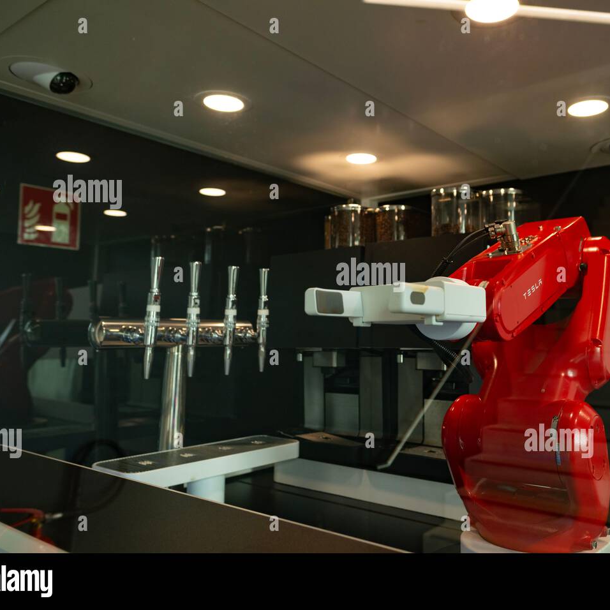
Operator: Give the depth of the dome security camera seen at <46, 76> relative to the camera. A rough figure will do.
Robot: approximately 6 ft
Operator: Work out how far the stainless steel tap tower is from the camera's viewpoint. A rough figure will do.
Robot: approximately 6 ft
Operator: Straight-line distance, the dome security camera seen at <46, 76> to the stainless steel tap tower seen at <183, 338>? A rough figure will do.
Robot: approximately 2 ft
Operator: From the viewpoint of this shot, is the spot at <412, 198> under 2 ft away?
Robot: no
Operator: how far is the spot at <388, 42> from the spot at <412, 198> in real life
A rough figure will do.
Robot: approximately 1 ft
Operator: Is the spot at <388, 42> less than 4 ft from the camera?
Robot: no
